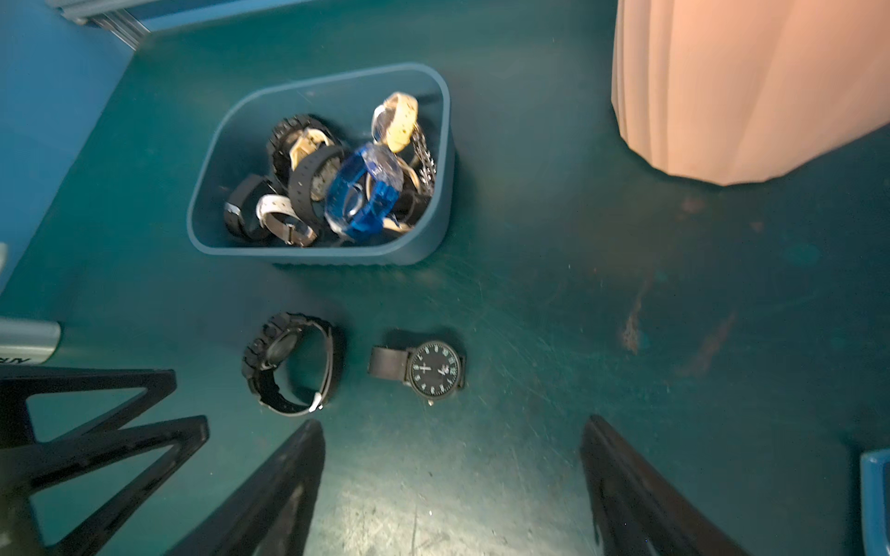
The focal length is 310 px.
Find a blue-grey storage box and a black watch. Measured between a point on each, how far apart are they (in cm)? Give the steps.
Blue-grey storage box: at (341, 97), depth ~ 30.2 cm
Black watch: at (428, 365), depth ~ 23.7 cm
Difference in the image plane ~ 23.9 cm
Depth difference = 30.2 - 23.7 = 6.5 cm
Distance = sqrt(difference in the image plane**2 + depth difference**2) = sqrt(23.9**2 + 6.5**2) = 24.8 cm
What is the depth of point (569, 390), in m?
0.224
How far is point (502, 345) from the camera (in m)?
0.245
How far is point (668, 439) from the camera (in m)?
0.201
